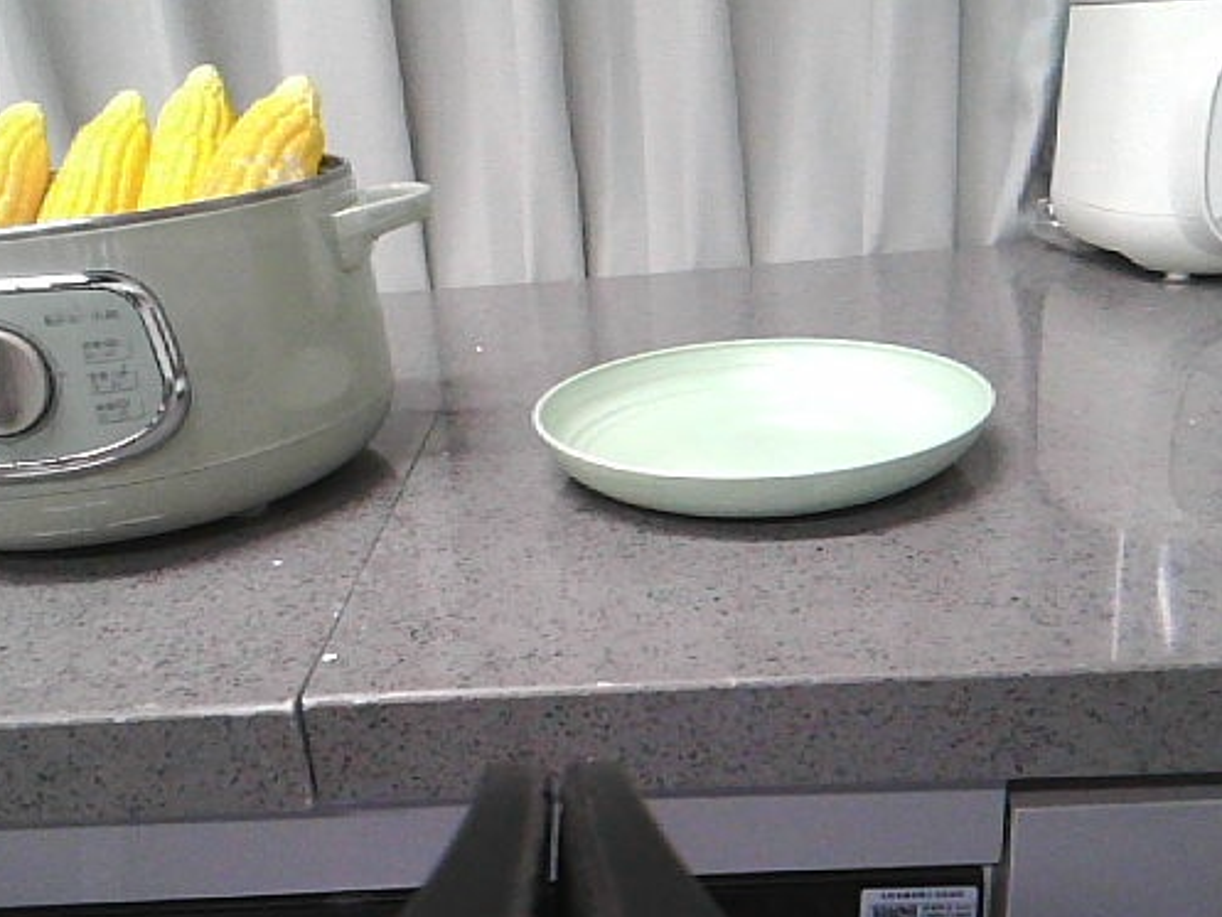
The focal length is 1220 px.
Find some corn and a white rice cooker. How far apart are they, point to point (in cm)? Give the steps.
Corn: at (119, 158), depth ≈ 60.0 cm
White rice cooker: at (1210, 124), depth ≈ 69.4 cm
Offset across the image ≈ 58.4 cm
Depth offset = 69.4 - 60.0 = 9.4 cm
Distance = sqrt(offset across the image^2 + depth offset^2) = sqrt(58.4^2 + 9.4^2) = 59.2 cm
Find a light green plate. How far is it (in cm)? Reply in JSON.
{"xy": [760, 424], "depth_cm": 56.8}
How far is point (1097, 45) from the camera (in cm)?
76.9
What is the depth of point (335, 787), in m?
0.398
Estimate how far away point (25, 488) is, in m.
0.465
